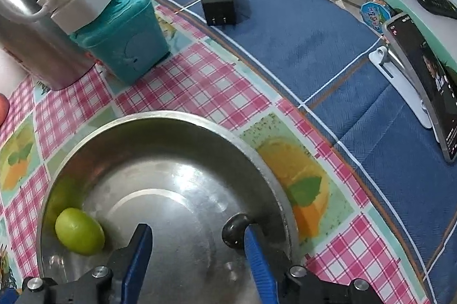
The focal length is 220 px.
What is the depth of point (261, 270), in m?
0.080
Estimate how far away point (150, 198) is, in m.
0.199
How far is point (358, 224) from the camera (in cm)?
14.9
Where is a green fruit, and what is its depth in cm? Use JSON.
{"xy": [79, 231], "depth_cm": 17.0}
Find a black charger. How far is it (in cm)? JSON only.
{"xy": [218, 3], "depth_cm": 20.4}
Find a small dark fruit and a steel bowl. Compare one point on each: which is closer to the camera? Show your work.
Small dark fruit: at (233, 231), depth ≈ 15.6 cm
Steel bowl: at (161, 115), depth ≈ 17.9 cm
Comparison: 15.6 < 17.9
Answer: small dark fruit
